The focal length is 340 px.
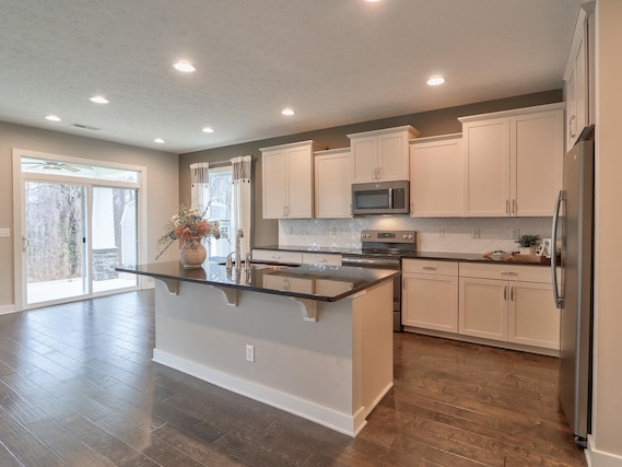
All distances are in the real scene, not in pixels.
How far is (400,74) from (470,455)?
121 inches

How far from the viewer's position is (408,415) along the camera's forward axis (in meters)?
2.26

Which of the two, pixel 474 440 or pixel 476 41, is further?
pixel 476 41

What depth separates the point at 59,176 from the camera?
5.47 meters

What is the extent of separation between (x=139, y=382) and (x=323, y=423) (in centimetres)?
162

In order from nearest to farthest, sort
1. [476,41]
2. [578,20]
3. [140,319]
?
[578,20], [476,41], [140,319]

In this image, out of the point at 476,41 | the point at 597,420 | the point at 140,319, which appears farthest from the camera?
the point at 140,319

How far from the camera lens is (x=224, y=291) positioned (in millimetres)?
2630

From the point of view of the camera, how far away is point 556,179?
130 inches

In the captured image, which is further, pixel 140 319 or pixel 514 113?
pixel 140 319

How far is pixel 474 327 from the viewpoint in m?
3.51

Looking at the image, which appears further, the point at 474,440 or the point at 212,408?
the point at 212,408

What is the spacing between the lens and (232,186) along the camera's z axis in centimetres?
626

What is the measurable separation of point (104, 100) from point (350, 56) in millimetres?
2939

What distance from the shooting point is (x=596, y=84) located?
1707 mm

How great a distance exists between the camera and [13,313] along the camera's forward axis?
5.01m

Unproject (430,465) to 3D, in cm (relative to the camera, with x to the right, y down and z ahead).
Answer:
(64, 124, 179)

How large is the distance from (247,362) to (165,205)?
5.20 metres

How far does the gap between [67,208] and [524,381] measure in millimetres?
6580

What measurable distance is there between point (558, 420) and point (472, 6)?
9.10 feet

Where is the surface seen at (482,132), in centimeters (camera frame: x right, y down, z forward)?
(189, -111, 365)

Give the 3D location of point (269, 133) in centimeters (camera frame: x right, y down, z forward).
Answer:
(-66, -160, 548)

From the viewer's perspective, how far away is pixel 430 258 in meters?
3.72
